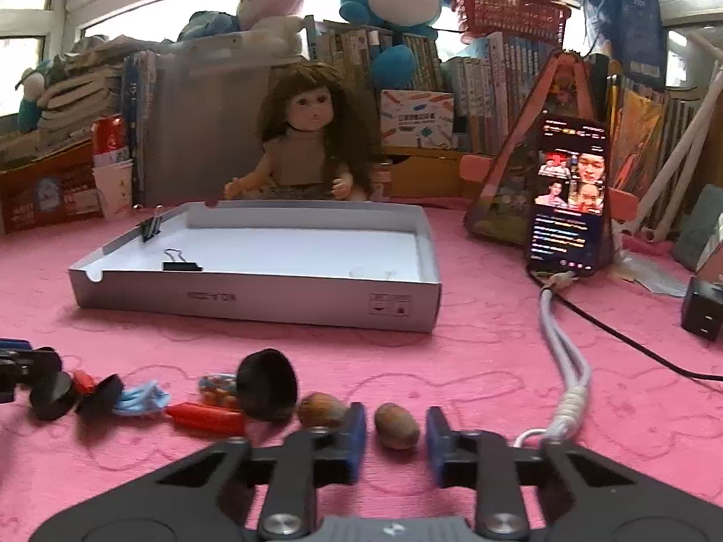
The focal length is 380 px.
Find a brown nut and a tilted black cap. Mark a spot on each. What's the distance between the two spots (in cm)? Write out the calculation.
Brown nut: pixel (397, 433), depth ≈ 15.8 cm
Tilted black cap: pixel (267, 384), depth ≈ 16.4 cm
Gap in the image plane ≈ 6.2 cm
Depth gap = 16.4 − 15.8 = 0.6 cm
Straight-line distance = √(gap in the image plane² + depth gap²) = √(6.2² + 0.6²) = 6.2 cm
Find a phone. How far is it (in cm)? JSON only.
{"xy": [570, 195], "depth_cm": 34.3}
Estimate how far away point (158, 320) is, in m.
0.237
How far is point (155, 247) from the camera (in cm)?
35.4
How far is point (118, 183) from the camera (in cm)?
47.5
